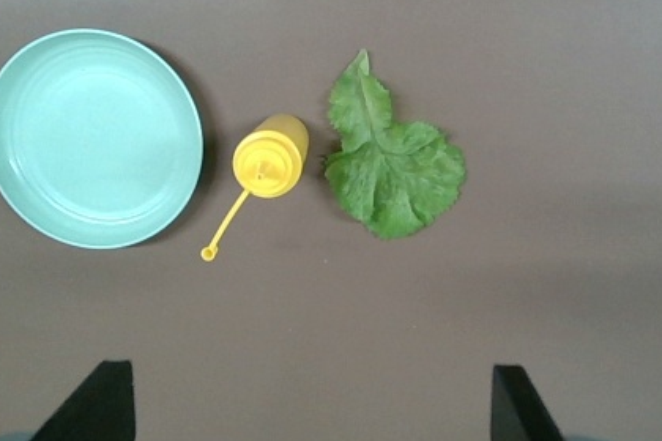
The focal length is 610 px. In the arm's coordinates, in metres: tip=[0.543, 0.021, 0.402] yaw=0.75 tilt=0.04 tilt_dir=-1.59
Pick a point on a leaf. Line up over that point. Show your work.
Leaf: pixel (394, 174)
Where the gripper would land: (354, 161)
Gap right in the picture ≈ 0.036 m
Gap up in the picture ≈ -0.013 m
Picture right, in the arm's axes = (cos(yaw), sin(yaw)) = (cos(0.75), sin(0.75)) = (0.732, 0.682)
Picture up, in the arm's axes = (-sin(yaw), cos(yaw)) = (-0.682, 0.732)
Move = gap right * picture right + gap up * picture up = 0.036 * (0.732, 0.682) + (-0.013) * (-0.682, 0.732) = (0.035, 0.015) m
Target = tip + move = (0.543, 0.021) + (0.035, 0.015) = (0.578, 0.036) m
Length of the move = sqrt(0.035^2 + 0.015^2) = 0.038 m
Lined up before moving (within 0.02 m)? 0.038 >= 0.02, so no
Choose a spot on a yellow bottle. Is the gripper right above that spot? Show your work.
Yellow bottle: pixel (268, 158)
Where the gripper would land: (354, 161)
Gap right in the picture ≈ -0.054 m
Gap up in the picture ≈ 0.023 m
Picture right, in the arm's axes = (cos(yaw), sin(yaw)) = (cos(0.75), sin(0.75)) = (0.732, 0.682)
Picture up, in the arm's axes = (-sin(yaw), cos(yaw)) = (-0.682, 0.732)
Move = gap right * picture right + gap up * picture up = -0.054 * (0.732, 0.682) + 0.023 * (-0.682, 0.732) = (-0.055, -0.020) m
Target = tip + move = (0.543, 0.021) + (-0.055, -0.020) = (0.488, 0.001) m
Length of the move = sqrt((-0.055)^2 + (-0.020)^2) = 0.059 m
Lined up (within 0.02 m)? 0.059 >= 0.02, so no
